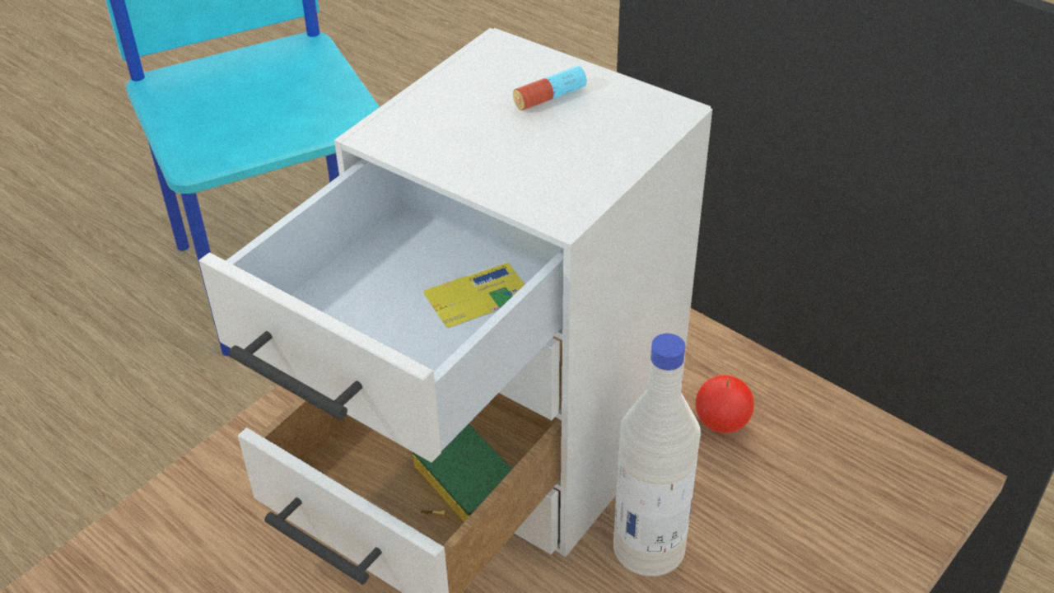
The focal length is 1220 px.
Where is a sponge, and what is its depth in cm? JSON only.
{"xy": [464, 471], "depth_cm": 118.2}
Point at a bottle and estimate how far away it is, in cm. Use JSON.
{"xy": [656, 468], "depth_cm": 113.9}
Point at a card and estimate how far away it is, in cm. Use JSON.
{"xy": [474, 294], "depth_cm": 109.3}
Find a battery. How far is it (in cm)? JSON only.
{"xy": [549, 87], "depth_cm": 112.2}
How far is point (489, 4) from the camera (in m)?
3.62
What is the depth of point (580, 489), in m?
1.23
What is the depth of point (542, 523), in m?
1.24
